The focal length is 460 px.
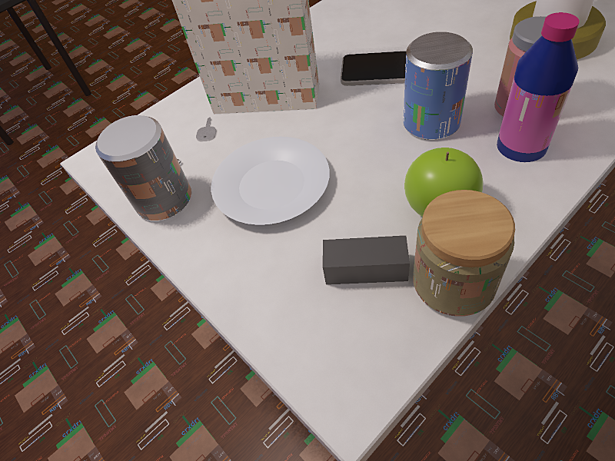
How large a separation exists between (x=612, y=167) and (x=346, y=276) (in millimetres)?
353

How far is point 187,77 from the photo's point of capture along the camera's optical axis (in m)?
2.005

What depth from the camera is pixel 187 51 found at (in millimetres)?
2142

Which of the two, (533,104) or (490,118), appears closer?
(533,104)

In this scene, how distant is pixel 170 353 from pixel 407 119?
93.2 cm

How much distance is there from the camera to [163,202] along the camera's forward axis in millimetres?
541

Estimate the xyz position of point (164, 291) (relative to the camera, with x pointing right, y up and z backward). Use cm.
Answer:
(-42.1, -17.9, -134.2)

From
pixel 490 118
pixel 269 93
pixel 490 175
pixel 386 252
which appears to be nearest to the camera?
pixel 386 252

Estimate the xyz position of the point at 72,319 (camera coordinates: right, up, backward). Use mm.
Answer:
(-681, -257, -1326)

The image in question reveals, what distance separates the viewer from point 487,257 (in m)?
0.362

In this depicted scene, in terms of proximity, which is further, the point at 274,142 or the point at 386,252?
the point at 274,142

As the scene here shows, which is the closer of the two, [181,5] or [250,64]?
[181,5]

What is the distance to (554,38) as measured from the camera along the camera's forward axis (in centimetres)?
43.9

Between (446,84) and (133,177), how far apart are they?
0.365 m

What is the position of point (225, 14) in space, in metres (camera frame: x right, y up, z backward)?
(-0.100, 0.263, -0.556)

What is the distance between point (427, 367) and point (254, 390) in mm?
801

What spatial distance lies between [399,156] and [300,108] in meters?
0.171

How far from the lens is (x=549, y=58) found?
0.451 meters

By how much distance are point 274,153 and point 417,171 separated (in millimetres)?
207

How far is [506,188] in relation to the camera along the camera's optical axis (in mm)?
527

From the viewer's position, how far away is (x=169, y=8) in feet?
7.972

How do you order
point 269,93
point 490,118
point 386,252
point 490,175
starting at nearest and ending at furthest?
point 386,252
point 490,175
point 490,118
point 269,93

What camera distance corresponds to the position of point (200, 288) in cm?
49.9
